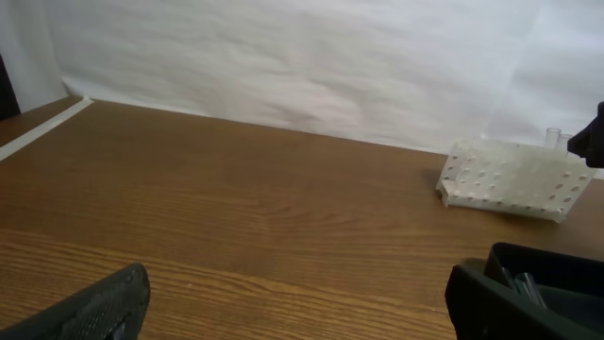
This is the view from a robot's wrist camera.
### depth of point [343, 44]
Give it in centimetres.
Roughly 54.9 cm.

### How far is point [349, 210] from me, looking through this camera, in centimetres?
42.1 cm from the camera.

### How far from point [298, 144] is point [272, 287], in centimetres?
It's about 32.8 cm.

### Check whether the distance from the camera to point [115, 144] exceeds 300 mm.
Yes.

